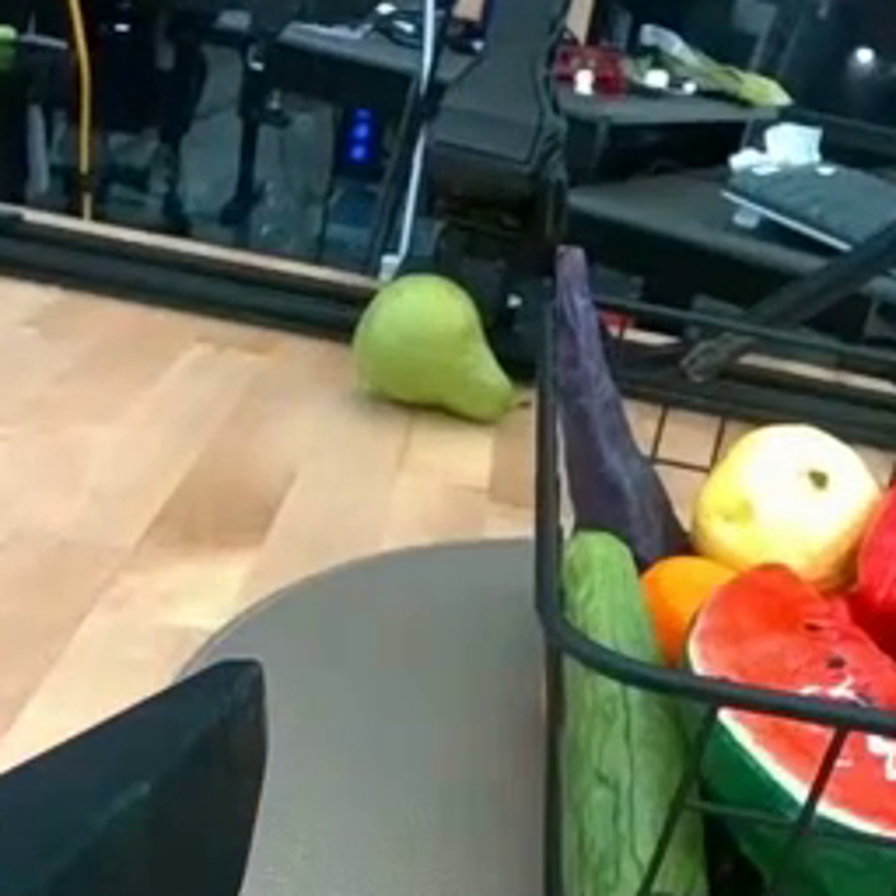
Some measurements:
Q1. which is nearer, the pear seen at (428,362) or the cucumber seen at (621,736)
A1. The cucumber

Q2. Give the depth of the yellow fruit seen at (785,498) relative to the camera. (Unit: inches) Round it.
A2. 17 inches

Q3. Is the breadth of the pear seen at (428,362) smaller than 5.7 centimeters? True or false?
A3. False

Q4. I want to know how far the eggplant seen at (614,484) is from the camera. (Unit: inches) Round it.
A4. 17 inches

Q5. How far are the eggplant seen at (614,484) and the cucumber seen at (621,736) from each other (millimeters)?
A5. 142 millimeters

